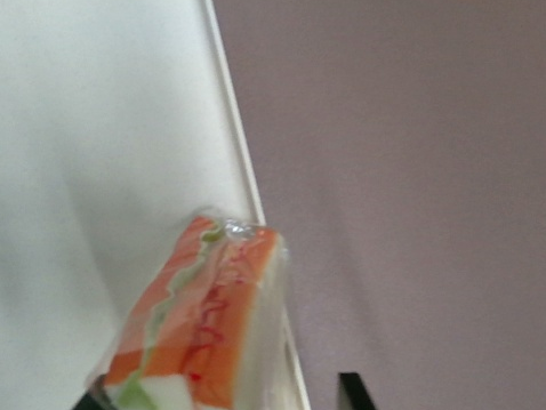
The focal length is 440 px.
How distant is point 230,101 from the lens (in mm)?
239

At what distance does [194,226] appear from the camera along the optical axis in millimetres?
220

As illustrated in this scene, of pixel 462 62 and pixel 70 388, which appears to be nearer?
pixel 70 388

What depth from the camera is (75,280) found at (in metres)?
0.22

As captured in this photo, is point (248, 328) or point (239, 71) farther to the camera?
point (239, 71)

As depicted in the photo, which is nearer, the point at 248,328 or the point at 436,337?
the point at 248,328

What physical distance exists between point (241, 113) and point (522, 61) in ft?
0.57

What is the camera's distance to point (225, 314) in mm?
150

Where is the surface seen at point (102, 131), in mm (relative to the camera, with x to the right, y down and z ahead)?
(-89, -38, 228)

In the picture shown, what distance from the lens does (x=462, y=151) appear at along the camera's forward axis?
0.26 meters

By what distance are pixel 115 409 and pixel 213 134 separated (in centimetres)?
14.9

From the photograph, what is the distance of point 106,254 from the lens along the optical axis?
0.22 m

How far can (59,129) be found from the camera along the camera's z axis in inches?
8.84

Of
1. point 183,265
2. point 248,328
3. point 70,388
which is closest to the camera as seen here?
point 248,328

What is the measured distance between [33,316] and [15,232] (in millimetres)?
44

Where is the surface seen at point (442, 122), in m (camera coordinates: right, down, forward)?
(0.098, -0.047, 0.260)

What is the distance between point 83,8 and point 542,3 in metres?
0.27

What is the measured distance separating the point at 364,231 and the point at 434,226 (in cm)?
4.2

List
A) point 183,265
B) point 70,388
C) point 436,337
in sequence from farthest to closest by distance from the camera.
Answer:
point 436,337, point 70,388, point 183,265

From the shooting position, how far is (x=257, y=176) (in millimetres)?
240

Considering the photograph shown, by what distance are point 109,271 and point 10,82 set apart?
10.8 cm

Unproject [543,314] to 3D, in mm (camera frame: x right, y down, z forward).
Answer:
(161, 66, 262)

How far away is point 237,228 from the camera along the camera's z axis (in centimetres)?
23.0
